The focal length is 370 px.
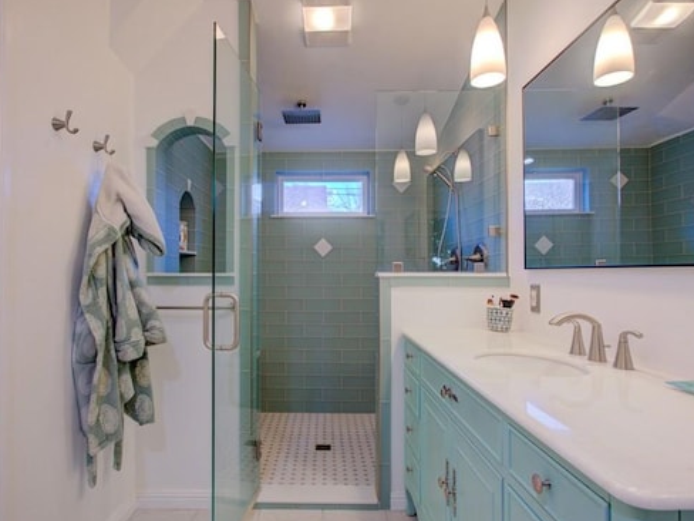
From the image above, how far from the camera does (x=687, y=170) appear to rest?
1103 mm

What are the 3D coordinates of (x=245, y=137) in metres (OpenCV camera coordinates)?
(-0.57, -0.67, 1.99)

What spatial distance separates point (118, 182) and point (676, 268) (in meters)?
2.04

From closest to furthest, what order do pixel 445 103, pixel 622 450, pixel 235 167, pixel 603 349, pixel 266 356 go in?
pixel 622 450, pixel 603 349, pixel 235 167, pixel 445 103, pixel 266 356

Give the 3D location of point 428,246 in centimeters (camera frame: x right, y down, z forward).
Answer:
(55, -9, 255)

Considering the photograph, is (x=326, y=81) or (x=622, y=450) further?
(x=326, y=81)

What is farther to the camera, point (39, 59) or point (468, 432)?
point (39, 59)

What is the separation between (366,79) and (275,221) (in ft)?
5.19

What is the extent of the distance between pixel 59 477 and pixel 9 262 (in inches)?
34.5

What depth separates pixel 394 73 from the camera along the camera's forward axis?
2601mm

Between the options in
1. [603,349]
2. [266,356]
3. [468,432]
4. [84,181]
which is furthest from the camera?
[266,356]

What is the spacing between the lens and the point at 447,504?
4.11 ft

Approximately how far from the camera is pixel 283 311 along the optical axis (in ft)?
11.8

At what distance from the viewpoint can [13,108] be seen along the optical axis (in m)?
1.20

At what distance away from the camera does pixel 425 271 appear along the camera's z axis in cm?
241

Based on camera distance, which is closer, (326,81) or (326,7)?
(326,7)

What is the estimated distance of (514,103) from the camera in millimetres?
2043

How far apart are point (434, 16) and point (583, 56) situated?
37.1 inches

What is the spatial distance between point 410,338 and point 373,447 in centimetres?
144

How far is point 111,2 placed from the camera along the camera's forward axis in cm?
176

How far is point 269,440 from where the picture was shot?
2841 mm

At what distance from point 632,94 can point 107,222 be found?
199 cm

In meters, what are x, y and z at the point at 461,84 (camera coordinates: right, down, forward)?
(0.81, -1.26, 2.74)
